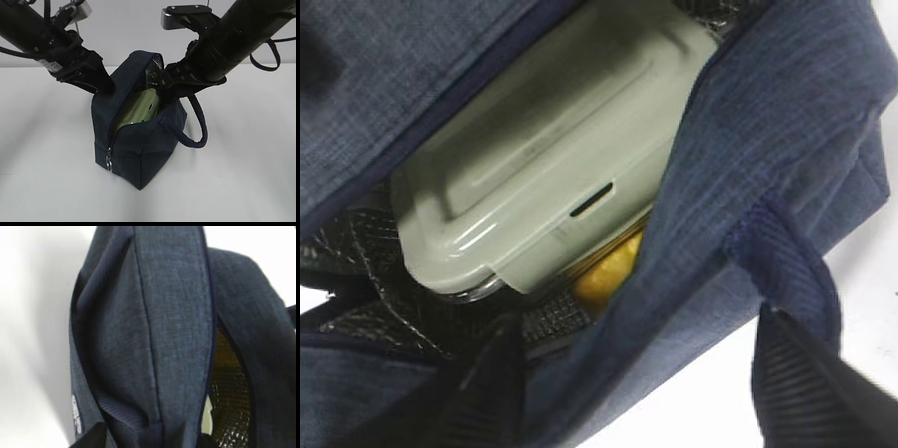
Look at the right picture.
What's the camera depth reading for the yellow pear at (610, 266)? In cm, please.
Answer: 21.5 centimetres.
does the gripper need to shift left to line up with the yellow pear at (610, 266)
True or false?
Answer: true
